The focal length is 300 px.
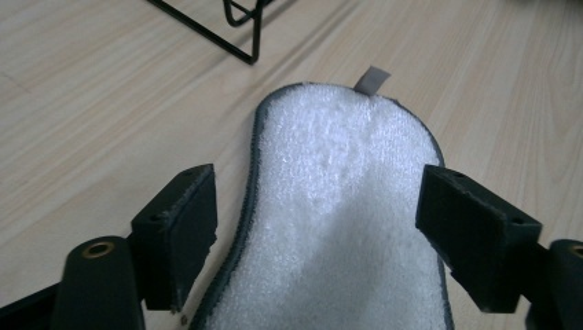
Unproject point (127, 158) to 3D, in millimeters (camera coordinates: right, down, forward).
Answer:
(-75, -3, 135)

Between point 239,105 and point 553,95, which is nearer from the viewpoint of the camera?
point 239,105

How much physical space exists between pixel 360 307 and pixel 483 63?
19.3cm

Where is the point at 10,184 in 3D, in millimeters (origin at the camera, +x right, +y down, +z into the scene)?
(-115, 8, 121)

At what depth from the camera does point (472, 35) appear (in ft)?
0.746

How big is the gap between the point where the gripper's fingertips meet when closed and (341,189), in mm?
33

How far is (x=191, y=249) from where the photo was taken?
0.245ft

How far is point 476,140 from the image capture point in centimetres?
17.7

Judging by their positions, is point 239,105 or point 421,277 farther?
point 239,105

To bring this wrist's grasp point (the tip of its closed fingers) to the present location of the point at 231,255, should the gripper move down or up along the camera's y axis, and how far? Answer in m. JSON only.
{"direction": "down", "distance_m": 0.029}

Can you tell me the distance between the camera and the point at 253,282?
12.0 centimetres

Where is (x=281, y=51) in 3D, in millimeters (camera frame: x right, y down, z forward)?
(-6, -70, 183)

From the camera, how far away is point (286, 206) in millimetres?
137

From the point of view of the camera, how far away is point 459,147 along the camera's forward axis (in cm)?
17.2

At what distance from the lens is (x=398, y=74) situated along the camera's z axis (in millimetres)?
191

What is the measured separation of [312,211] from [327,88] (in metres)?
0.072

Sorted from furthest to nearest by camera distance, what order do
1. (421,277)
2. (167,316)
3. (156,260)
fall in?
(421,277), (167,316), (156,260)

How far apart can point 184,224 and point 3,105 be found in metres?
0.132

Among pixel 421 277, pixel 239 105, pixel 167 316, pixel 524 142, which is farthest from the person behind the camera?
pixel 524 142

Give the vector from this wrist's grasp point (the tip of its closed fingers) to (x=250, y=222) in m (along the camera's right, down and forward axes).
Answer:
(-0.027, 0.017, 0.017)

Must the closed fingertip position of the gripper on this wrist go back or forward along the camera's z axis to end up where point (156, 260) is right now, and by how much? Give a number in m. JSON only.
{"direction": "back", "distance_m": 0.049}

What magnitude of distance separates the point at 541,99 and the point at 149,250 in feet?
0.841

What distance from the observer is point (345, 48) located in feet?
0.638

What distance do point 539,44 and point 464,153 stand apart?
0.489 feet

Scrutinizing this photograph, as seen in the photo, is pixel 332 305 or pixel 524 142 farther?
pixel 524 142

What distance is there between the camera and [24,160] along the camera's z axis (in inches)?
4.97

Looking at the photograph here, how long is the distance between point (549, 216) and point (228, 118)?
0.180m
